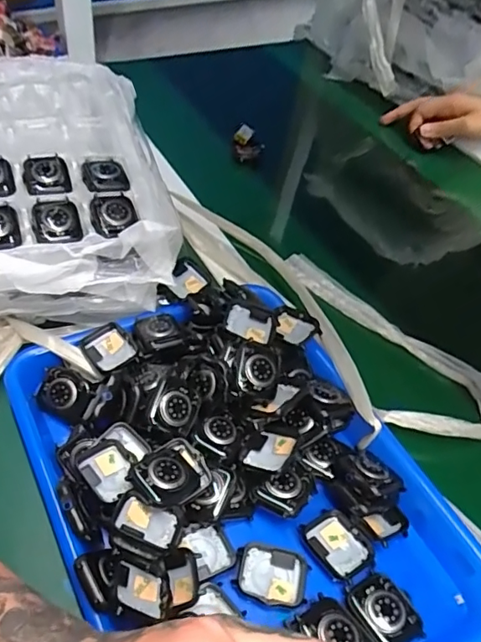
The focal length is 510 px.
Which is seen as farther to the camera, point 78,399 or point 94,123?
point 94,123

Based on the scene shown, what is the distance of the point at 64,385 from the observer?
15.06 inches

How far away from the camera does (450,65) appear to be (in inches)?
30.47

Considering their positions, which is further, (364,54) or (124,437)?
(364,54)

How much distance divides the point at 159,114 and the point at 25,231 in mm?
719

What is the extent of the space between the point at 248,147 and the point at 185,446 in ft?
1.545

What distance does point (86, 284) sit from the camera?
0.417 m

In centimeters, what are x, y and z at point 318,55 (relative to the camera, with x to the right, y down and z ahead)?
(12.0, -42.0, 95.1)

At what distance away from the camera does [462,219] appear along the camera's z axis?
0.880m

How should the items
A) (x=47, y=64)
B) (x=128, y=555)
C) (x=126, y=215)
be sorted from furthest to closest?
(x=47, y=64) → (x=126, y=215) → (x=128, y=555)

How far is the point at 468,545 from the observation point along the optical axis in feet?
1.125

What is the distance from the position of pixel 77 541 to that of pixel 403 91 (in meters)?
0.752

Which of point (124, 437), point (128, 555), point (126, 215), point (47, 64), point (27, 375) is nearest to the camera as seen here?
point (128, 555)

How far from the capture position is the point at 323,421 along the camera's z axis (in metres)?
0.380

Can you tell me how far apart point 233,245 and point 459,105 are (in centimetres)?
37.5

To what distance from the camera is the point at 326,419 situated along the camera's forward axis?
0.380 meters

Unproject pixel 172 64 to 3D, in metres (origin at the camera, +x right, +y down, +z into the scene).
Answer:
(-0.124, -0.427, 0.960)

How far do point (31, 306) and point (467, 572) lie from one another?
381 millimetres

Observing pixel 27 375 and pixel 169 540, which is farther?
pixel 27 375

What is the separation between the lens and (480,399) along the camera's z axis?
46.4cm

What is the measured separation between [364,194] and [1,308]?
2.114 feet

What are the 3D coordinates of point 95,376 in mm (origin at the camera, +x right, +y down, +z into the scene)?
(-116, 45, 394)

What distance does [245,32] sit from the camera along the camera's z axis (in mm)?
1590
